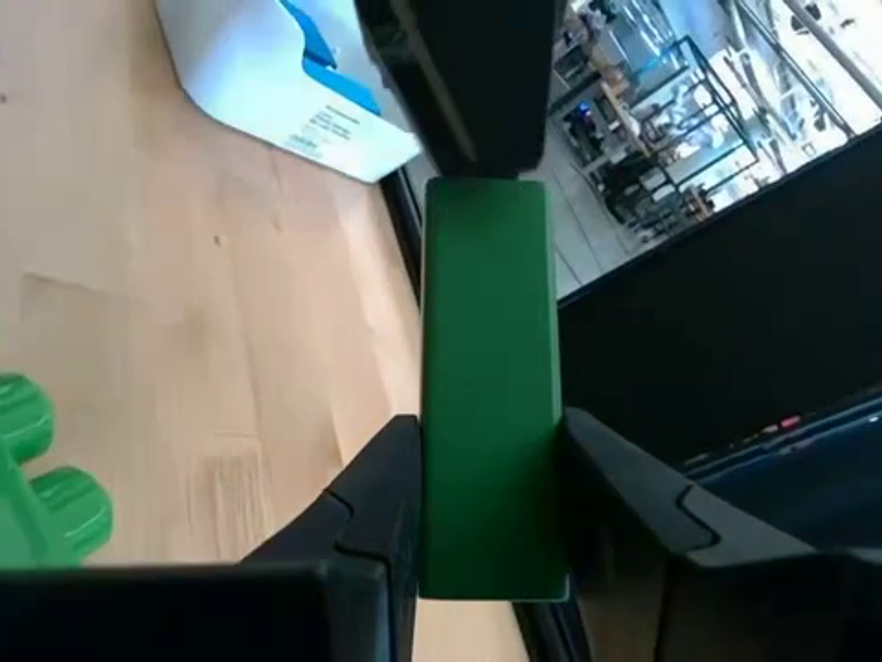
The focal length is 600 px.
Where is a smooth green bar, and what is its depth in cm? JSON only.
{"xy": [495, 558], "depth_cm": 9.4}
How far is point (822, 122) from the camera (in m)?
4.083
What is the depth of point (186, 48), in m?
0.329
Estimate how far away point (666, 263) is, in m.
1.367
